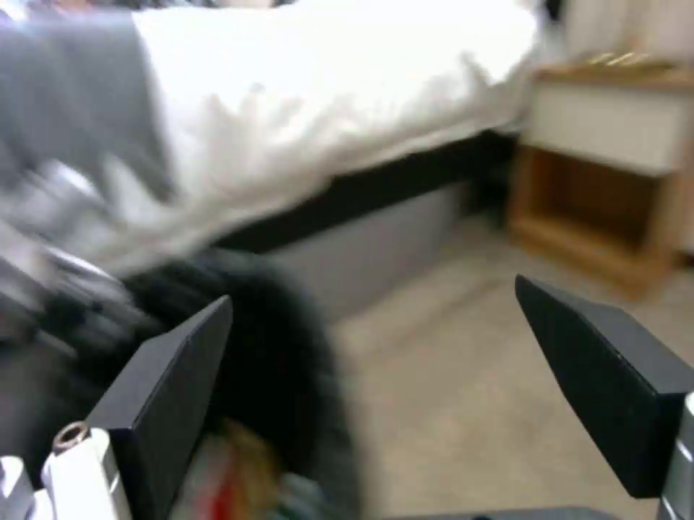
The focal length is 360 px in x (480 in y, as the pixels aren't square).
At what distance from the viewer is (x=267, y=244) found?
76.4 cm

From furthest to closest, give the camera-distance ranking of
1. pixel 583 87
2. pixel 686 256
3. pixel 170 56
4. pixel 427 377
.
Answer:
1. pixel 686 256
2. pixel 583 87
3. pixel 427 377
4. pixel 170 56

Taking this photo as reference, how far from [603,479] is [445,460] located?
259 millimetres

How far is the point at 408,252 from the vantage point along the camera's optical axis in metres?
1.03

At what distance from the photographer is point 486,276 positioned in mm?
1059

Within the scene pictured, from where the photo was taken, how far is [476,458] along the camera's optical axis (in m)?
0.63

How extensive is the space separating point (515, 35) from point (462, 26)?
0.13 m

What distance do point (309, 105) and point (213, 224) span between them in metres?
0.25

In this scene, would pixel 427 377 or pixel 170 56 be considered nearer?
pixel 170 56

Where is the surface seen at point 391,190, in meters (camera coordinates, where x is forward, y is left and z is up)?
(0.934, -0.117, 0.129)

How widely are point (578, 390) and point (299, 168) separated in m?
0.64

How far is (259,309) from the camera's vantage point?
1.195 feet

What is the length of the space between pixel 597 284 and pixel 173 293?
1.10 meters

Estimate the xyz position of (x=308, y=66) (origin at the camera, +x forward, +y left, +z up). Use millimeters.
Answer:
(675, 73, 271)

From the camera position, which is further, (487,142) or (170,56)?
(487,142)

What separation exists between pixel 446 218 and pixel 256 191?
66.5cm

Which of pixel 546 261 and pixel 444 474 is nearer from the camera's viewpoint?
pixel 444 474

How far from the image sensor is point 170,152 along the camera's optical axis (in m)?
0.56

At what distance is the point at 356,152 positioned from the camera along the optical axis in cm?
76.5

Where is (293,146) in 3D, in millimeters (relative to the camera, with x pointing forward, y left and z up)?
(674, 101, 155)

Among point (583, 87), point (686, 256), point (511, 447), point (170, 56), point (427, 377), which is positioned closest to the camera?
point (170, 56)

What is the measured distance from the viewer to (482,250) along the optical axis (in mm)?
1166

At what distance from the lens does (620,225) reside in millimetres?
1125
